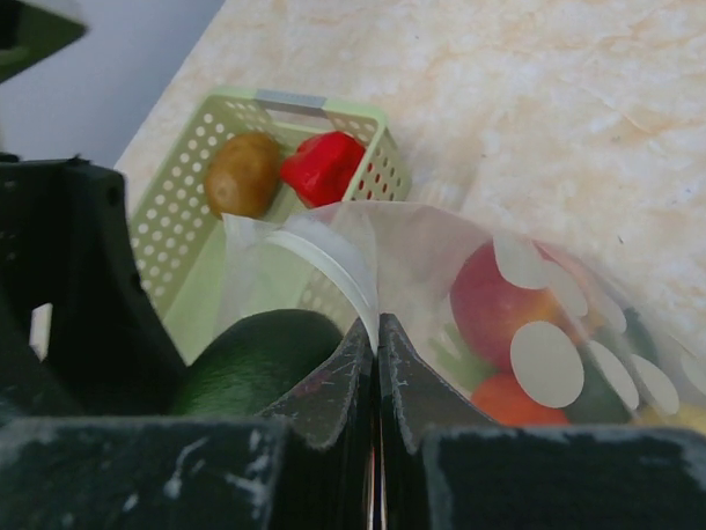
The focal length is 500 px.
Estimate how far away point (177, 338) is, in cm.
46.7
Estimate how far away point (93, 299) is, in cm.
16.9
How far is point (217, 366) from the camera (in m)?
0.142
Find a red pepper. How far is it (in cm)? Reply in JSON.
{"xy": [317, 170], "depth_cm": 38.3}
